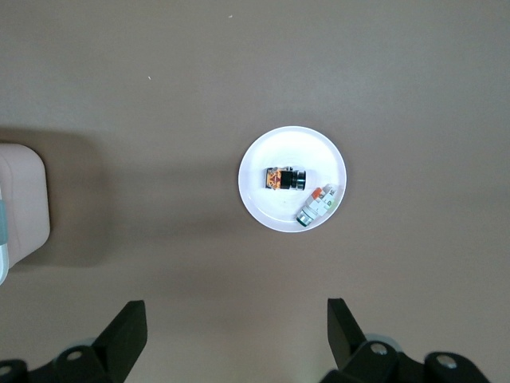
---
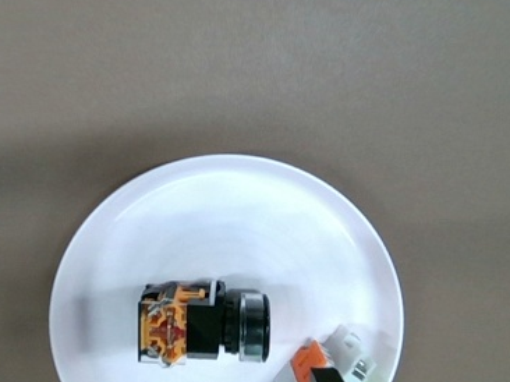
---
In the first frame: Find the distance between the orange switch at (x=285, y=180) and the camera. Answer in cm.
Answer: 51.6
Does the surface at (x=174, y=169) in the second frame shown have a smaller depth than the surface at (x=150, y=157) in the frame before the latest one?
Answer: yes
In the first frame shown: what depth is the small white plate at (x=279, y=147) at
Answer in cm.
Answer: 53.2
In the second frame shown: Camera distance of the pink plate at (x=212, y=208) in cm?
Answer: 28.9
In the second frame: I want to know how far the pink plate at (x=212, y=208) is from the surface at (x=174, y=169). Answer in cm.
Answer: 3.0
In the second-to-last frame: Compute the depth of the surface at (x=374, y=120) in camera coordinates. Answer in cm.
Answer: 51.9
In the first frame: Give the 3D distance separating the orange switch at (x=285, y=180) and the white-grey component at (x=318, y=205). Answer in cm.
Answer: 7.0
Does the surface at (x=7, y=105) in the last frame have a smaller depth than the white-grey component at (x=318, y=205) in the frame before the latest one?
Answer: yes
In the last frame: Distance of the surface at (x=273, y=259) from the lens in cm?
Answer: 29.8
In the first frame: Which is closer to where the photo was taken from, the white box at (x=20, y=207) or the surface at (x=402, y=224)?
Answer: white box at (x=20, y=207)
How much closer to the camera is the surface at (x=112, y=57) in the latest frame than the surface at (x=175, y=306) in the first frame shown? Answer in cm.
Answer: 33.2
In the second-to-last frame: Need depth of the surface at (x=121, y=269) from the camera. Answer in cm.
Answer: 59.3
